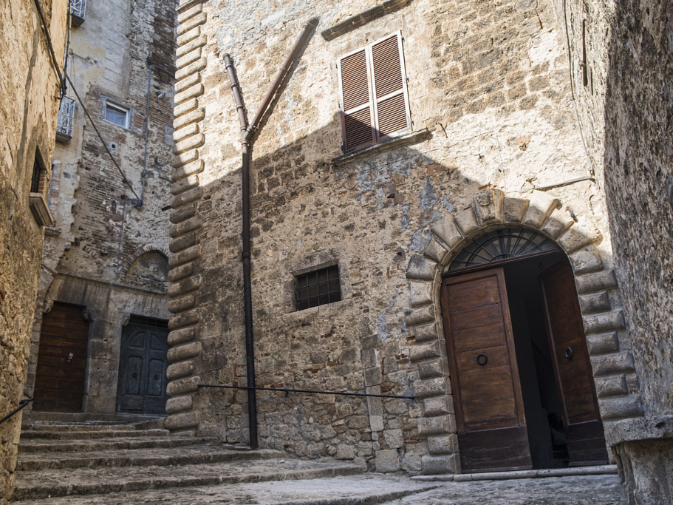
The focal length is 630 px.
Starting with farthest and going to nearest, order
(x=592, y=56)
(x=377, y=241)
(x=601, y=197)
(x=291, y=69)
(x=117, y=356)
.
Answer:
(x=117, y=356) → (x=291, y=69) → (x=377, y=241) → (x=601, y=197) → (x=592, y=56)

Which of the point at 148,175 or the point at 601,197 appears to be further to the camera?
the point at 148,175

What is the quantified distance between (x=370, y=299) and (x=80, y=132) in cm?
829

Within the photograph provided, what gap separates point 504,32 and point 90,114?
9078 mm

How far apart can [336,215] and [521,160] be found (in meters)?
2.33

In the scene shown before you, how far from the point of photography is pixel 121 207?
42.3 feet

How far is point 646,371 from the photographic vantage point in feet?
16.5

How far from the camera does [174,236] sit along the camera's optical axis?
9435 mm

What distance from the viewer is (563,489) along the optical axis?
4830 mm

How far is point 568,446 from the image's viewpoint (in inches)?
246

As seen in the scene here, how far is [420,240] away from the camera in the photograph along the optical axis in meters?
7.17

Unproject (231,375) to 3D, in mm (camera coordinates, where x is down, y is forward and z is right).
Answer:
(1589, 8107, -1350)

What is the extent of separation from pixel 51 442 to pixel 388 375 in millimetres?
3477

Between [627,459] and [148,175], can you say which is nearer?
[627,459]

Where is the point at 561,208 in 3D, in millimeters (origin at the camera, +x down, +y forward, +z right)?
(-454, 6501, 2338)

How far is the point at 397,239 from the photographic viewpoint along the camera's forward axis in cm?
729

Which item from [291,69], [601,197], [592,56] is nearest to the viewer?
[592,56]

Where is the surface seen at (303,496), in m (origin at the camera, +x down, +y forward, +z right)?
(1.71, 4.41, -0.23)

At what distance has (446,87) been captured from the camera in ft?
24.9

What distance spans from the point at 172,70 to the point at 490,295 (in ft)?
36.5

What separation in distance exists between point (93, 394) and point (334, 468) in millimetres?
6558

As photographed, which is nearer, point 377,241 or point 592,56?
point 592,56

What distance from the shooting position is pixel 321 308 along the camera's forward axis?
7605mm
